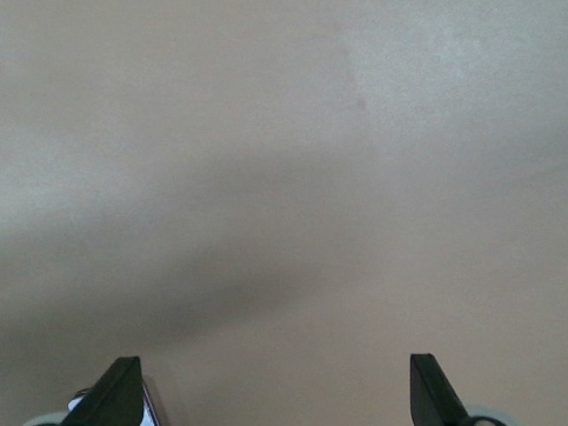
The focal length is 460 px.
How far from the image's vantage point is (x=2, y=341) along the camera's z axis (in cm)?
46.0

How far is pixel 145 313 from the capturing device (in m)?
0.444

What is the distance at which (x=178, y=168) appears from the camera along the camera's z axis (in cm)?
41.5

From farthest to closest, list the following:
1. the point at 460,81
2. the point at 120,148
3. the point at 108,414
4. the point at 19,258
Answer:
1. the point at 19,258
2. the point at 120,148
3. the point at 460,81
4. the point at 108,414

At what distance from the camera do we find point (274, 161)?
0.406 meters

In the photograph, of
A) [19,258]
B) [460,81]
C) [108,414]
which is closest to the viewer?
[108,414]

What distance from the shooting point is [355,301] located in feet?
1.395

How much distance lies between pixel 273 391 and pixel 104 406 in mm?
349

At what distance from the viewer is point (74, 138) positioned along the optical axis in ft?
1.369

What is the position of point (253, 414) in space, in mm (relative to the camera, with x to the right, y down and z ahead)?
(-30, 199, 456)

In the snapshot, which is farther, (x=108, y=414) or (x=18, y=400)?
(x=18, y=400)

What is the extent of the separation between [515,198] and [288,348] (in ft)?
0.824

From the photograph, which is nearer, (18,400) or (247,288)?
(247,288)

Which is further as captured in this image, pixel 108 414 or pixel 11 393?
pixel 11 393

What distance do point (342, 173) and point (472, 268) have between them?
148 millimetres

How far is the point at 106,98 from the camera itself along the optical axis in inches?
16.06

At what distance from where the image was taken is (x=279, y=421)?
1.494 ft

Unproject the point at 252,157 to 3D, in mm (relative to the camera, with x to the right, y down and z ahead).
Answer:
(-28, -50, 407)

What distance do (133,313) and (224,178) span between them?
6.26 inches

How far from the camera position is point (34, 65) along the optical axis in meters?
0.407

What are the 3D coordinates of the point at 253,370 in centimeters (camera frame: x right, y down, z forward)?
(-2.9, 15.2, 44.6)

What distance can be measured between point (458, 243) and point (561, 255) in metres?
0.095

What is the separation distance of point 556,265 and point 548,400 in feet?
0.444
